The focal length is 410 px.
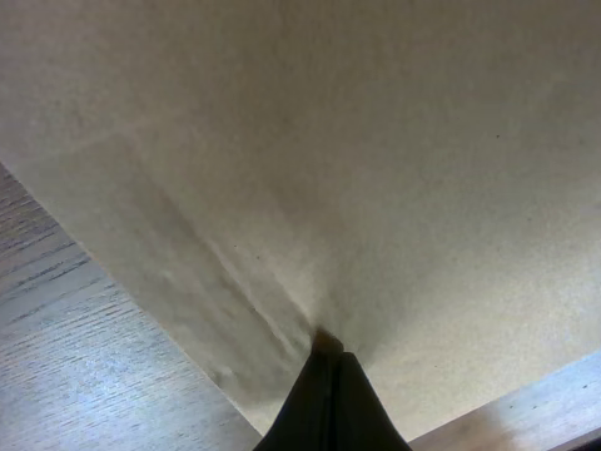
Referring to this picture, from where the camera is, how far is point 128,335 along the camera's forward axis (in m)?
0.21

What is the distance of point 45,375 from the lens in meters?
0.21

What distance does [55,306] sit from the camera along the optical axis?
7.63 inches

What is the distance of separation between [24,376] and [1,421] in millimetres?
33

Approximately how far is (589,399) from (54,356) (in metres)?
0.36

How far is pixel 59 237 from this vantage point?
17.9 centimetres

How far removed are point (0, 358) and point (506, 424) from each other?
317 mm

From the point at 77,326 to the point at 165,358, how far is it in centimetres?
4.4

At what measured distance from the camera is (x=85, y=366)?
212mm

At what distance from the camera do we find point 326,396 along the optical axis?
0.07 m

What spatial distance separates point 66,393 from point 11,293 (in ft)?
0.21

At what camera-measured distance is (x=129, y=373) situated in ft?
0.71

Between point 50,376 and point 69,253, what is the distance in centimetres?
7.3

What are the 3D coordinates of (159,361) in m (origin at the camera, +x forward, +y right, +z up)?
(0.216, -0.072, -0.070)

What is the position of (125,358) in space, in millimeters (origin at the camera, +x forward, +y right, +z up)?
(213, -87, -67)

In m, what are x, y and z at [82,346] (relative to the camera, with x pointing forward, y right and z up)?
(0.206, -0.105, -0.058)

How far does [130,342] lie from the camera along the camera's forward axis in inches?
8.21

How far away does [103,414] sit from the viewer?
22.8cm
